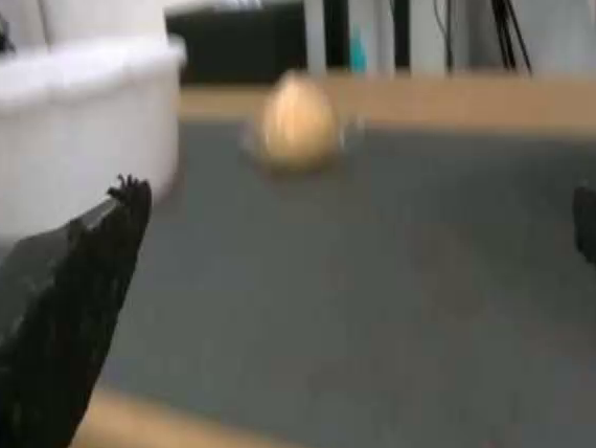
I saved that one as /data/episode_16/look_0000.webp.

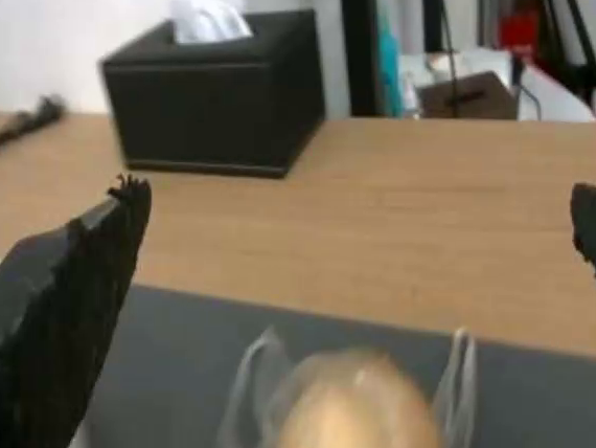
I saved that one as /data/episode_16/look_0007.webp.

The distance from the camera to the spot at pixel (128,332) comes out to three hundred eighty-one millimetres.
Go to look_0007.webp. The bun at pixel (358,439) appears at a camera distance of two hundred two millimetres.
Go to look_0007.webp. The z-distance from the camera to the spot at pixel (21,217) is five hundred forty-five millimetres.
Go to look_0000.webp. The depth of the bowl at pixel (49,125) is three hundred eighty-two millimetres.
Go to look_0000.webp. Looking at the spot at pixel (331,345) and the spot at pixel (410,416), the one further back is the spot at pixel (331,345).
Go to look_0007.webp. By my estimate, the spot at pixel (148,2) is six hundred sixty-nine millimetres from the camera.
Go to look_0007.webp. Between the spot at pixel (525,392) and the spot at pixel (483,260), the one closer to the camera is the spot at pixel (525,392).
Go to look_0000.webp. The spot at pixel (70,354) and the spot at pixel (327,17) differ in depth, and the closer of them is the spot at pixel (70,354).
